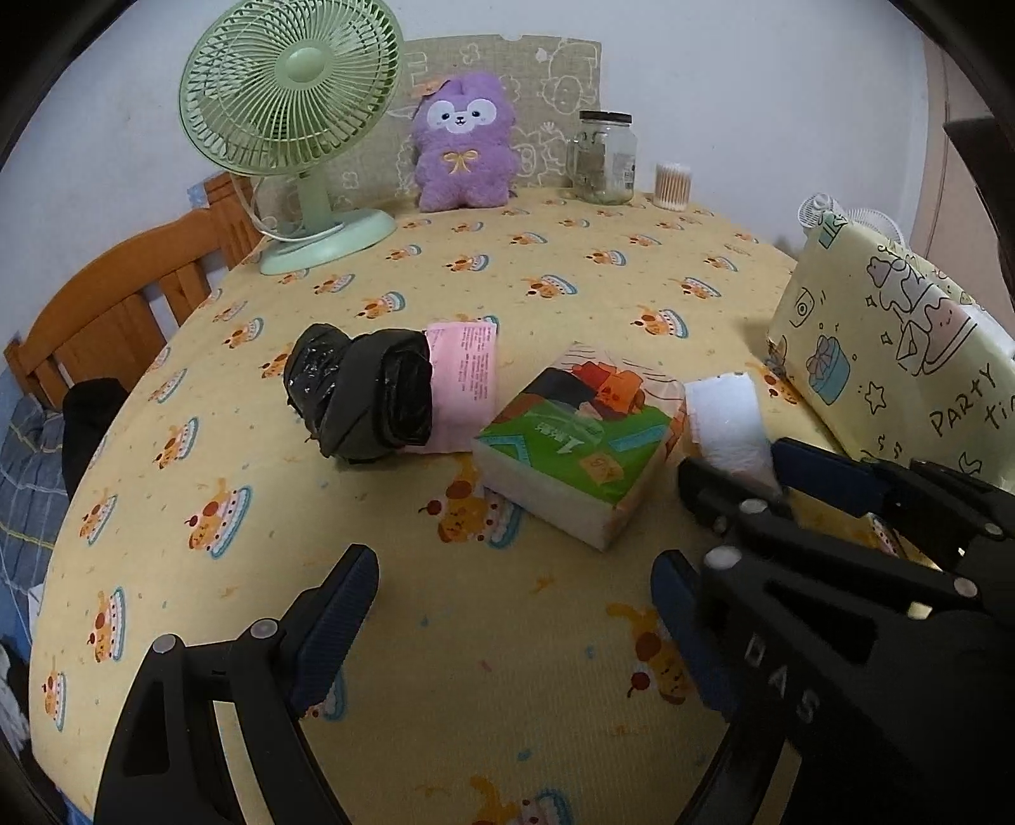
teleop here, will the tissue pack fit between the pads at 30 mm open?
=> No
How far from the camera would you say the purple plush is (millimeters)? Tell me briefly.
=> Measured from the camera, the purple plush is 397 mm away.
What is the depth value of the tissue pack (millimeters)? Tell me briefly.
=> The tissue pack is at a depth of 124 mm.
